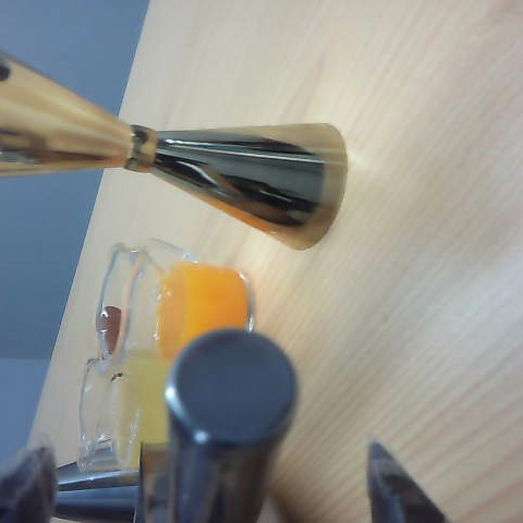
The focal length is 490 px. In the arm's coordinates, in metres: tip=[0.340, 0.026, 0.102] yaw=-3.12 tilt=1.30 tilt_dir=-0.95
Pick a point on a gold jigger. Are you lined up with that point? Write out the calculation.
Gold jigger: pixel (277, 177)
Going straight down, the gripper lands at: (474, 459)
Gap right in the picture: about -0.042 m
Gap up in the picture: about 0.094 m
Picture right, in the arm's axes = (cos(yaw), sin(yaw)) = (cos(-3.12), sin(-3.12)) = (-1.000, -0.022)
Picture up, in the arm's axes = (-sin(yaw), cos(yaw)) = (0.022, -1.000)
Move = gap right * picture right + gap up * picture up = -0.042 * (-1.000, -0.022) + 0.094 * (0.022, -1.000) = (0.044, -0.093) m
Target = tip + move = (0.340, 0.026) + (0.044, -0.093) = (0.384, -0.067) m
Length of the move = sqrt(0.044^2 + (-0.093)^2) = 0.103 m
Lined up (within 0.02 m)? 0.103 >= 0.02, so no
